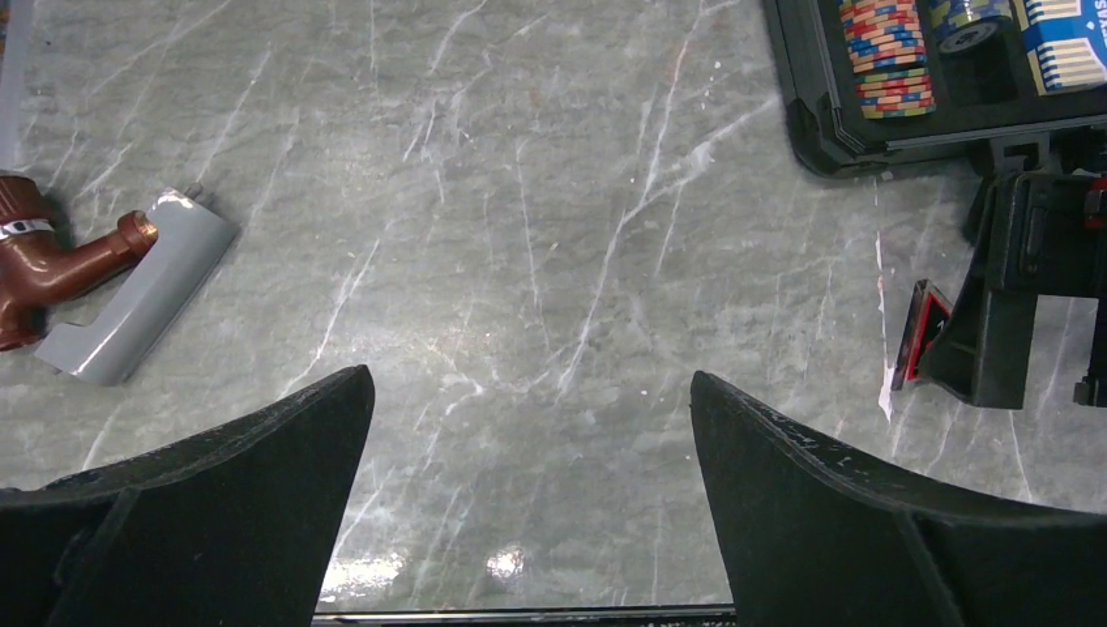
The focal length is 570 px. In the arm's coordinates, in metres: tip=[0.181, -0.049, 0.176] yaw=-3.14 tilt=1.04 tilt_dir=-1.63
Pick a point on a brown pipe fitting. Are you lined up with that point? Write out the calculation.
Brown pipe fitting: pixel (47, 273)
Where the gripper would land if lowered vertically: (506, 392)
Error right in the picture ≈ -0.235 m
Error up in the picture ≈ 0.055 m
Picture right, in the arm's axes = (cos(yaw), sin(yaw)) = (cos(-3.14), sin(-3.14)) = (-1.000, -0.002)
Picture up, in the arm's axes = (-sin(yaw), cos(yaw)) = (0.002, -1.000)
Move = error right × picture right + error up × picture up = -0.235 × (-1.000, -0.002) + 0.055 × (0.002, -1.000) = (0.235, -0.055) m
Target = tip + move = (0.181, -0.049) + (0.235, -0.055) = (0.416, -0.104) m
Distance to move = √(0.235² + (-0.055)²) = 0.241 m
Lined up (within 0.02 m)? 0.241 ≥ 0.02, so no
